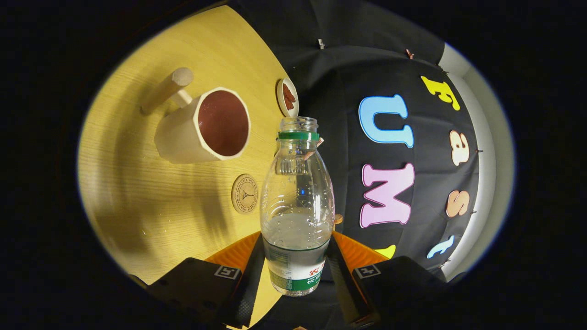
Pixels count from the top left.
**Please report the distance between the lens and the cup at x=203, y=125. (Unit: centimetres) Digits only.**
16.2

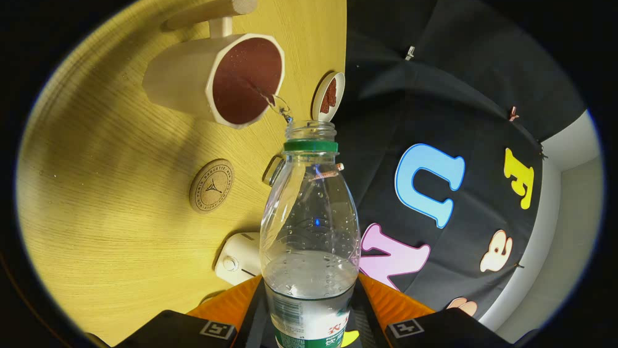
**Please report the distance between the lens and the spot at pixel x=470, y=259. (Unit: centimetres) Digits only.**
55.4

